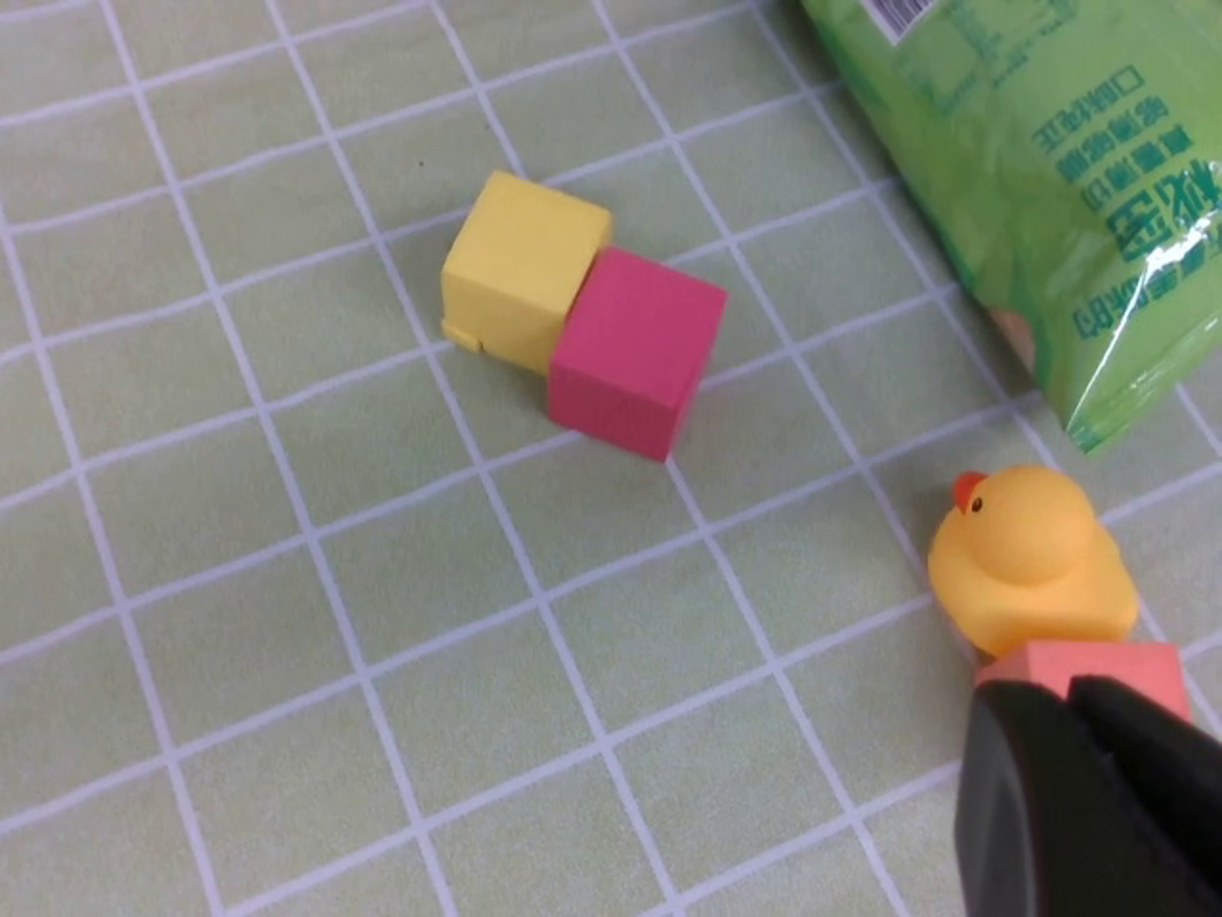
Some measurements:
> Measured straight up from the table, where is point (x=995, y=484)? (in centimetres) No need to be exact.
4
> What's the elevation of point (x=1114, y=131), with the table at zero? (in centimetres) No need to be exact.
6
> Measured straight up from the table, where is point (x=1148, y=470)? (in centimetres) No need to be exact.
0
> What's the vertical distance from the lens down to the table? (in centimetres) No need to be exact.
30
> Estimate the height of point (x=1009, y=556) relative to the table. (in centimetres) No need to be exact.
4
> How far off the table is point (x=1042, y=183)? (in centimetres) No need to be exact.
5
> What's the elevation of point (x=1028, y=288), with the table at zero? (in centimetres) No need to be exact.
3
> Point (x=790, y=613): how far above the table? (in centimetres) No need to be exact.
0
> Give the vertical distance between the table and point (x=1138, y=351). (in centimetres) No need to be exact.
4
